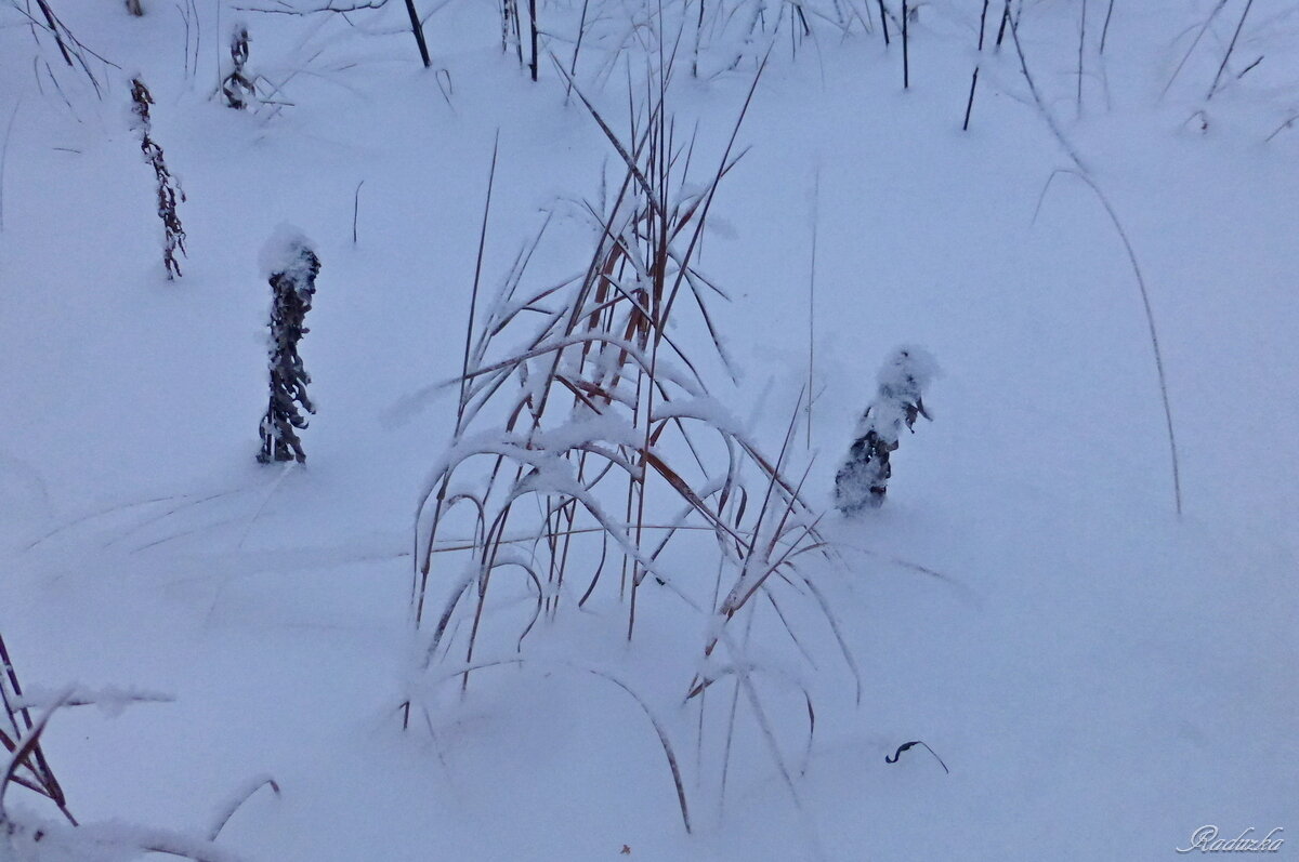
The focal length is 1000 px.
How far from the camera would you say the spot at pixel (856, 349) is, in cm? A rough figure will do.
127 cm
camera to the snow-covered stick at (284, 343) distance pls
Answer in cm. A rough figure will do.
100 cm
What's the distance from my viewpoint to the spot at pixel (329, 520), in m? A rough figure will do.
1.06 m
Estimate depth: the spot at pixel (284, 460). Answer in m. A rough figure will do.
1.11 m
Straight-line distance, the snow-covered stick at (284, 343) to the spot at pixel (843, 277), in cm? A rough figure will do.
76 cm
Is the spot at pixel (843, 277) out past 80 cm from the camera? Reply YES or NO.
YES
